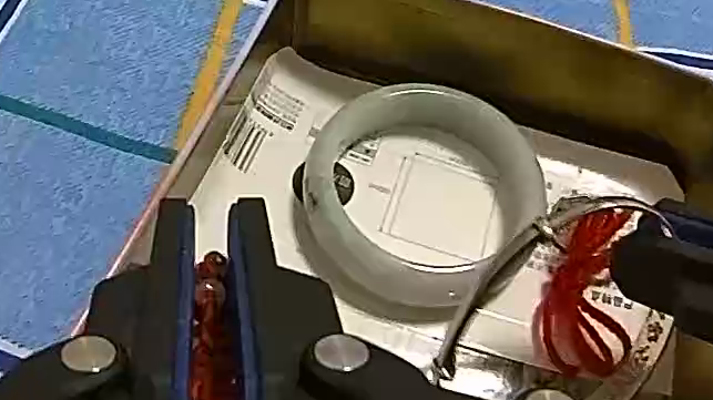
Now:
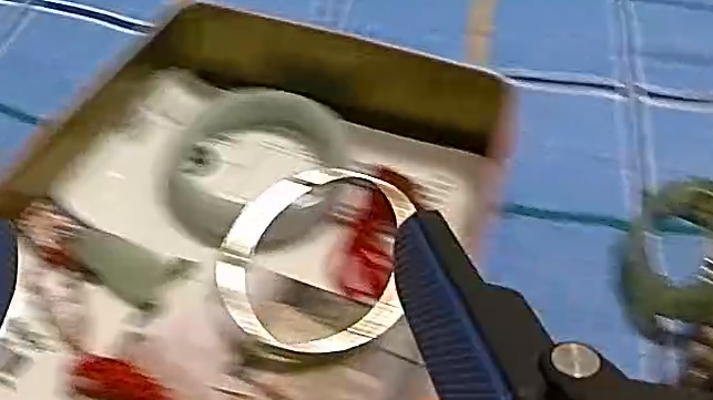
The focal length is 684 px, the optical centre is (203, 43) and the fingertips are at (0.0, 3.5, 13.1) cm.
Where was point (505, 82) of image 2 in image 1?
[692, 74]
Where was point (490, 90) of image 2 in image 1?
[687, 89]
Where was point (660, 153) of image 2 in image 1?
out of view
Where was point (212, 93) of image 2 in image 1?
[337, 84]
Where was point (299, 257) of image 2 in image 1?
[489, 320]
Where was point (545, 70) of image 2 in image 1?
[691, 46]
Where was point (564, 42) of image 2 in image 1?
[701, 12]
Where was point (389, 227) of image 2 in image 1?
[603, 275]
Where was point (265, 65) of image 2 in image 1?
[393, 44]
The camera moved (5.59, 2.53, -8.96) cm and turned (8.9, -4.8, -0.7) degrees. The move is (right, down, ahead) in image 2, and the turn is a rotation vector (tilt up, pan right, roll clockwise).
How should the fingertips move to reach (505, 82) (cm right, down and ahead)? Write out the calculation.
In image 1: (692, 74)
Lens distortion: too large to triangulate
Estimated depth ≈ 23.4 cm
Right of the camera ≈ 11.1 cm
Down from the camera ≈ 1.4 cm
Offset = (right, down, depth) - fingertips = (11.1, 1.4, 23.4) - (0.0, 3.5, 13.1) = (11.1, -2.1, 10.3) cm
Between the fingers? no
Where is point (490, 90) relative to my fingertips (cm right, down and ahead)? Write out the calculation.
In image 1: (687, 89)
Lens distortion: too large to triangulate
Estimated depth ≈ 24.1 cm
Right of the camera ≈ 10.8 cm
Down from the camera ≈ 1.8 cm
Offset = (right, down, depth) - fingertips = (10.8, 1.8, 24.1) - (0.0, 3.5, 13.1) = (10.8, -1.7, 11.0) cm
Between the fingers? no
